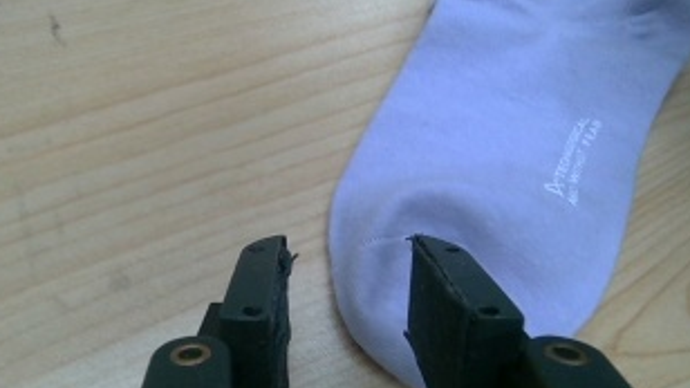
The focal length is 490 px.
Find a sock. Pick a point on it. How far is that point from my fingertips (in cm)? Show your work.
Where the fingertips would meet: at (341, 281), depth: about 11.4 cm
Sock: at (493, 167), depth: about 14.7 cm
Forward = object depth - fingertip depth = 14.7 - 11.4 = 3.3 cm
Right of the fingertips: about 4.9 cm
Down from the fingertips: about -3.2 cm
Total distance = sqrt(forward^2 + right^2 + down^2) = sqrt(3.3^2 + 4.9^2 + (-3.2)^2) = 6.7 cm
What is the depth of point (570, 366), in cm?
6.6
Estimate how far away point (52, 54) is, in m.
0.164
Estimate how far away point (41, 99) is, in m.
0.156
